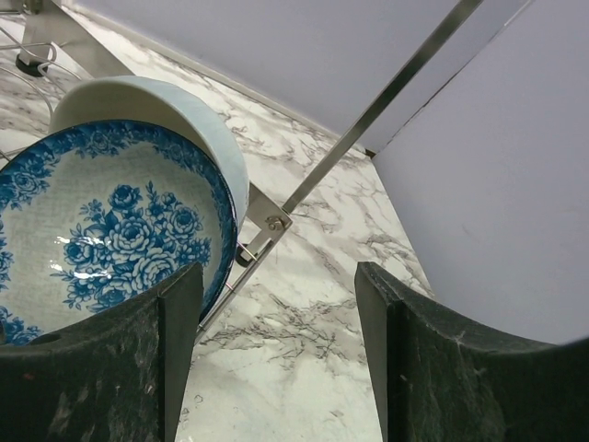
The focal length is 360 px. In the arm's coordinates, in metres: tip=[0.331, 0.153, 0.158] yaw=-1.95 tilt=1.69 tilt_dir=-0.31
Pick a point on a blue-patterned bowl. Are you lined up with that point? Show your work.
Blue-patterned bowl: at (111, 204)
Where the gripper would land if lowered vertically: (158, 392)
Gap right in the image ≈ -0.071 m
Gap up in the image ≈ 0.060 m
Image right, in the arm's axes = (cos(yaw), sin(yaw)) = (cos(-1.95), sin(-1.95)) = (-0.370, -0.929)
Image up, in the arm's axes = (-sin(yaw), cos(yaw)) = (0.929, -0.370)
Move = gap right × image right + gap up × image up = -0.071 × (-0.370, -0.929) + 0.060 × (0.929, -0.370) = (0.082, 0.044) m
Target = tip + move = (0.331, 0.153) + (0.082, 0.044) = (0.413, 0.197) m
Distance to move = √(0.082² + 0.044²) = 0.093 m
Lined up (within 0.02 m)? 0.093 ≥ 0.02, so no
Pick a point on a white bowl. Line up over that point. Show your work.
White bowl: at (138, 98)
Where the gripper would land if lowered vertically: (158, 392)
Gap right in the image ≈ -0.079 m
Gap up in the image ≈ 0.071 m
Image right, in the arm's axes = (cos(yaw), sin(yaw)) = (cos(-1.95), sin(-1.95)) = (-0.370, -0.929)
Image up, in the arm's axes = (-sin(yaw), cos(yaw)) = (0.929, -0.370)
Move = gap right × image right + gap up × image up = -0.079 × (-0.370, -0.929) + 0.071 × (0.929, -0.370) = (0.095, 0.047) m
Target = tip + move = (0.331, 0.153) + (0.095, 0.047) = (0.426, 0.200) m
Distance to move = √(0.095² + 0.047²) = 0.106 m
Lined up before the move (within 0.02 m)? 0.106 ≥ 0.02, so no
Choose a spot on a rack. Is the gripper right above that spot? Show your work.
Rack: at (50, 29)
Where the gripper would land if lowered vertically: (158, 392)
Gap right in the image ≈ -0.174 m
Gap up in the image ≈ 0.226 m
Image right, in the arm's axes = (cos(yaw), sin(yaw)) = (cos(-1.95), sin(-1.95)) = (-0.370, -0.929)
Image up, in the arm's axes = (-sin(yaw), cos(yaw)) = (0.929, -0.370)
Move = gap right × image right + gap up × image up = -0.174 × (-0.370, -0.929) + 0.226 × (0.929, -0.370) = (0.274, 0.078) m
Target = tip + move = (0.331, 0.153) + (0.274, 0.078) = (0.605, 0.231) m
Distance to move = √(0.274² + 0.078²) = 0.285 m
Lined up (within 0.02 m)? 0.285 ≥ 0.02, so no
